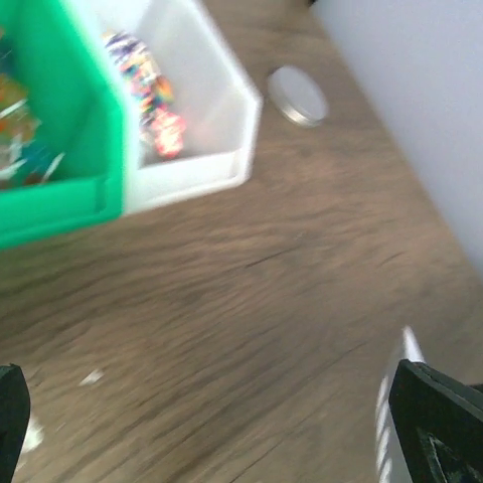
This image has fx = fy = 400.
- Moving sideways at a steady speed, the small white scrap at pixel (x=97, y=374) would exit the picture quickest by heading which way, left or right?
[A] left
[B] right
- [A] left
- If x were measured leftward from the right edge, which of the small white scrap at pixel (x=97, y=374) and the image centre would have the higher x, the centre or the object?
[A] the centre
[B] the object
- [B] the object
